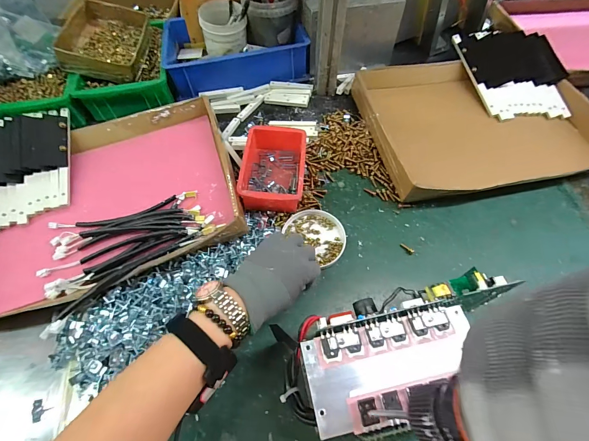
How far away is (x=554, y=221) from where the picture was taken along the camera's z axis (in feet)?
1.565

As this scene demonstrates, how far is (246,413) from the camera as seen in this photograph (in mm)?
364

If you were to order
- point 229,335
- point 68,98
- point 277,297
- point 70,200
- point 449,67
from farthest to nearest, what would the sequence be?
point 449,67, point 68,98, point 70,200, point 277,297, point 229,335

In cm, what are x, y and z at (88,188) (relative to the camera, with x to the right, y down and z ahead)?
(-35.3, -5.5, 51.1)

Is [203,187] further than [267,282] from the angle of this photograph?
Yes

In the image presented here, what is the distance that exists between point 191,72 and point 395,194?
459 millimetres

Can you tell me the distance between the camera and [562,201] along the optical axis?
49.6cm

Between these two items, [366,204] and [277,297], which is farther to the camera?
[366,204]

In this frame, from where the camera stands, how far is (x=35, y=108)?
55.4 cm

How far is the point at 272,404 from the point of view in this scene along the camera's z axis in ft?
1.200

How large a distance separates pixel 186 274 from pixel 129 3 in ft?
2.599

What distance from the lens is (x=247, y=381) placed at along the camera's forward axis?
0.381 metres

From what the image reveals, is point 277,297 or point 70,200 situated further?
point 70,200

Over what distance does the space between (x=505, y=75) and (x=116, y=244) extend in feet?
2.613

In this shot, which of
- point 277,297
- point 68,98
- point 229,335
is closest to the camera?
point 229,335

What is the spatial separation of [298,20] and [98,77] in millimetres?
419

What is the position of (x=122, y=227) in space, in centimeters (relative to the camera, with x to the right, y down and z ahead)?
(-26.8, 1.1, 46.4)

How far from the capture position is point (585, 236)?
46.3cm

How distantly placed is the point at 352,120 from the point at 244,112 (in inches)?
8.62

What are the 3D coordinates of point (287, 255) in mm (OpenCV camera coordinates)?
(-9, 43, 370)

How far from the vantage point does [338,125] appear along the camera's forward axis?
58.2cm

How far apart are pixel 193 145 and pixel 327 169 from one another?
0.803ft

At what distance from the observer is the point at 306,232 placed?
0.477m
